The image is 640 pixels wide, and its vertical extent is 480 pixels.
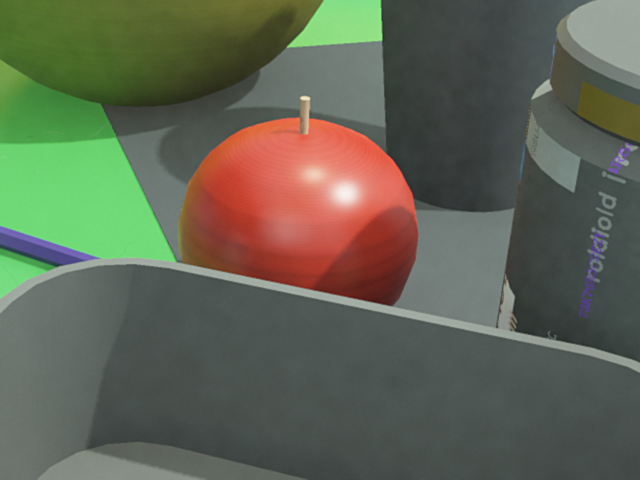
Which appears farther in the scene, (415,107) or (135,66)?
(135,66)

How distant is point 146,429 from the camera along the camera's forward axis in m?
0.288

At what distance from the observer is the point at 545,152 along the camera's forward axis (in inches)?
10.08

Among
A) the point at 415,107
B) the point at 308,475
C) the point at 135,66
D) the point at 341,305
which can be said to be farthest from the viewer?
the point at 135,66

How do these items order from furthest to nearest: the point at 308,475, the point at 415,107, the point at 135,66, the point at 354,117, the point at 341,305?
the point at 354,117 > the point at 135,66 > the point at 415,107 > the point at 308,475 > the point at 341,305

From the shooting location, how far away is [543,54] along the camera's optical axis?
0.382m

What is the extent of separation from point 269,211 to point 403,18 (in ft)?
0.396

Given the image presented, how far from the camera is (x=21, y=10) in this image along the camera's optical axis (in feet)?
1.376

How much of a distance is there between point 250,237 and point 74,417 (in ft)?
0.207

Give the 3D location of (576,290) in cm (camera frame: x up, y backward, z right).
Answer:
(-1.1, -25.6, 5.7)

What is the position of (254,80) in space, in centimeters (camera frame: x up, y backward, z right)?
(7.2, -51.5, -2.9)

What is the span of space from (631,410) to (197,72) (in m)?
0.256

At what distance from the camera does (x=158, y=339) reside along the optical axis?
0.274 meters

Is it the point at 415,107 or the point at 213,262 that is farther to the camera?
the point at 415,107

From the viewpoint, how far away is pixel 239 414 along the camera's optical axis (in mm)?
278

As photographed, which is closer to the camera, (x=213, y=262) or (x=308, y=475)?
(x=308, y=475)

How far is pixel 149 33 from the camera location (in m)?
0.421

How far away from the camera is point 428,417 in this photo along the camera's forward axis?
0.859 ft

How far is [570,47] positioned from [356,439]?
102 millimetres

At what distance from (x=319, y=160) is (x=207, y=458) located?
8.2cm

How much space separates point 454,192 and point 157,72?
12.4 cm

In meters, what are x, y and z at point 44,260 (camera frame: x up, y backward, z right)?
(-0.007, -0.367, -0.088)

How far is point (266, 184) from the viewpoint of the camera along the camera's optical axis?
0.300 m
